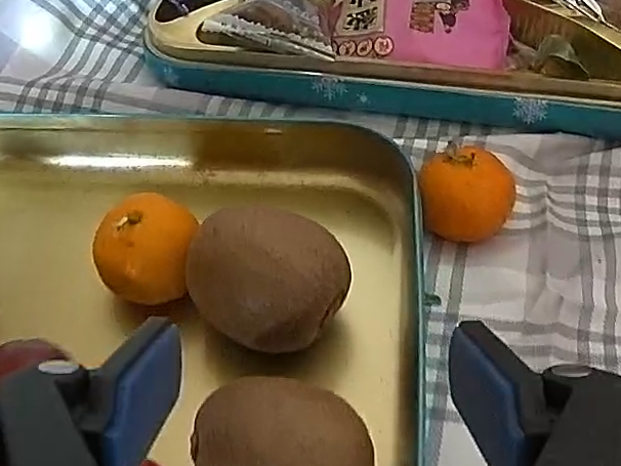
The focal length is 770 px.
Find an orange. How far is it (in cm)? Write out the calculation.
Location: (138, 251)
Edge pixels: (132, 302), (153, 193)
Apparent span = √((153 - 132)² + (302 - 193)²) = 111 px
Real span ≈ 4.3 cm
Distance from the camera = focal length · real span / apparent span = 770 · 4.3 / 111 = 29.8 cm
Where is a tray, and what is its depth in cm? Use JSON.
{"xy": [25, 185], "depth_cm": 34.8}
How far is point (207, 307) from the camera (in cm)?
26.6
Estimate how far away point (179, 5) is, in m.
0.415
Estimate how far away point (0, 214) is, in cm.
33.5
